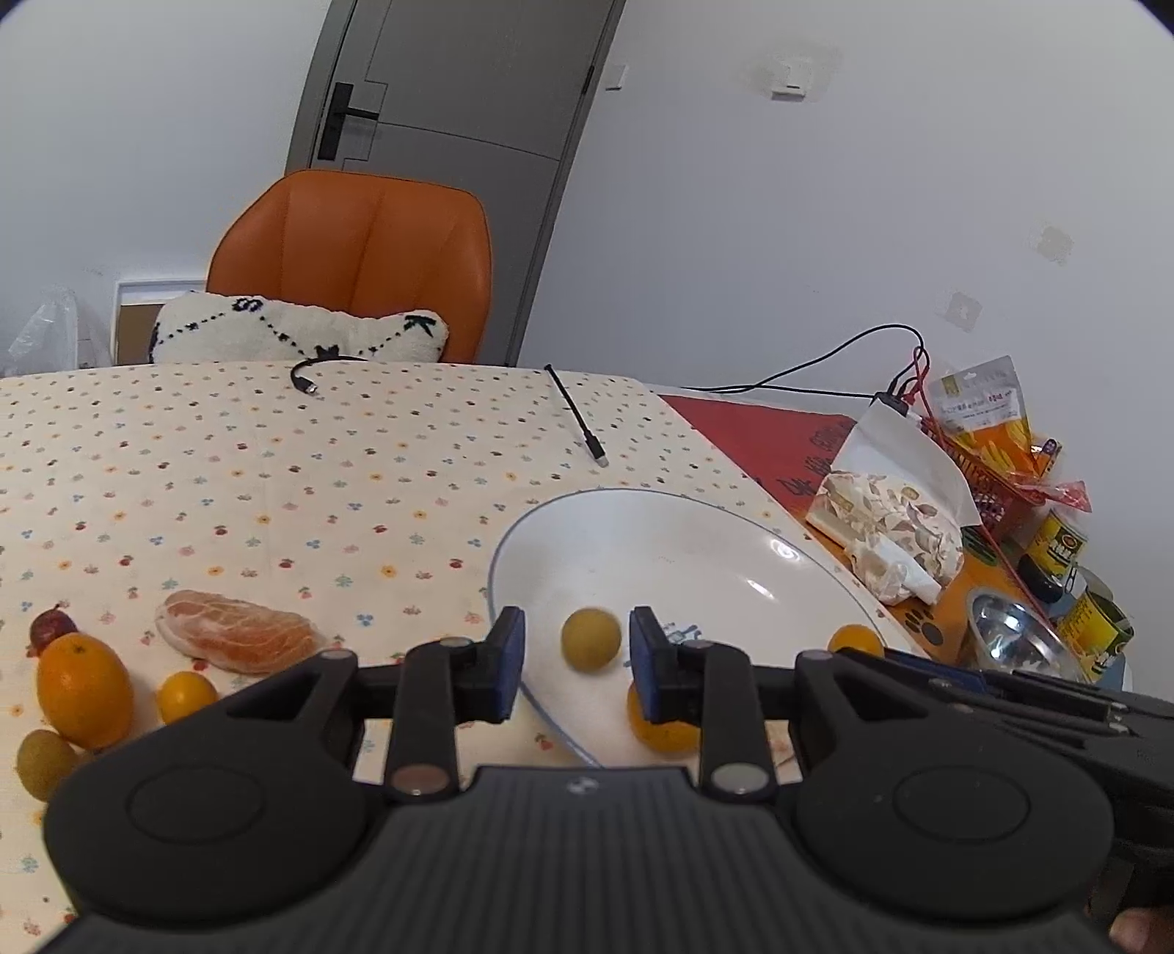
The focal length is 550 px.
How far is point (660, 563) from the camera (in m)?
0.304
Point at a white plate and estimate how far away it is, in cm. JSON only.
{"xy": [719, 577], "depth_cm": 30.6}
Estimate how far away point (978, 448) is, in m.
0.611
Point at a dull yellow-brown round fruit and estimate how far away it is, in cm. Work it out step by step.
Pixel: (588, 630)
Edges: (591, 607), (591, 671)
Apparent size = 671 - 607 = 64 px
Actual size ≈ 2.8 cm
Distance = focal length * actual size / apparent size = 550 * 2.8 / 64 = 24.1 cm
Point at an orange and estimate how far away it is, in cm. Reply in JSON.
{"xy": [674, 737], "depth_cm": 19.0}
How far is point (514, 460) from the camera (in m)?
0.376
